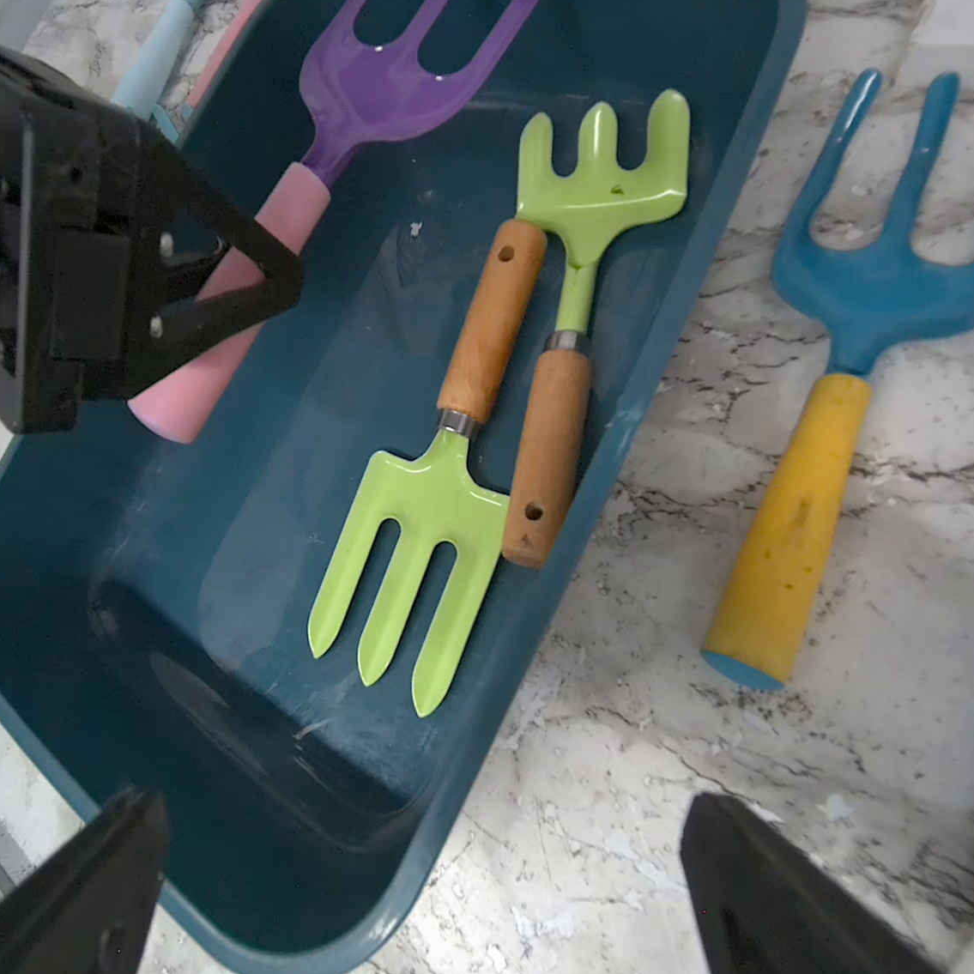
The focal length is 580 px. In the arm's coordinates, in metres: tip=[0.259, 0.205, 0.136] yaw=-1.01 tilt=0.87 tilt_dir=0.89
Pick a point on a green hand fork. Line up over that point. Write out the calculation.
Green hand fork: pixel (440, 508)
Going straight down, the gripper lands at: (536, 778)
Offset right in the image ≈ -0.029 m
Offset up in the image ≈ 0.095 m
Image right, in the arm's axes = (cos(yaw), sin(yaw)) = (cos(-1.01), sin(-1.01)) = (0.532, -0.847)
Image up, in the arm's axes = (-sin(yaw), cos(yaw)) = (0.847, 0.532)
Move = offset right × image right + offset up × image up = -0.029 × (0.532, -0.847) + 0.095 × (0.847, 0.532) = (0.065, 0.075) m
Target = tip + move = (0.259, 0.205) + (0.065, 0.075) = (0.324, 0.280) m
Distance to move = √(0.065² + 0.075²) = 0.099 m
Lined up before moving (within 0.02 m)? 0.099 ≥ 0.02, so no
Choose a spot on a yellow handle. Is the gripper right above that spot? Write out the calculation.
Yellow handle: pixel (755, 637)
Going straight down, the gripper lands at: (536, 778)
Offset right in the image ≈ 0.073 m
Offset up in the image ≈ 0.041 m
Image right, in the arm's axes = (cos(yaw), sin(yaw)) = (cos(-1.01), sin(-1.01)) = (0.532, -0.847)
Image up, in the arm's axes = (-sin(yaw), cos(yaw)) = (0.847, 0.532)
Move = offset right × image right + offset up × image up = 0.073 × (0.532, -0.847) + 0.041 × (0.847, 0.532) = (0.074, -0.040) m
Target = tip + move = (0.259, 0.205) + (0.074, -0.040) = (0.333, 0.165) m
Distance to move = √(0.074² + (-0.040)²) = 0.084 m
Lined up (within 0.02 m)? 0.084 ≥ 0.02, so no
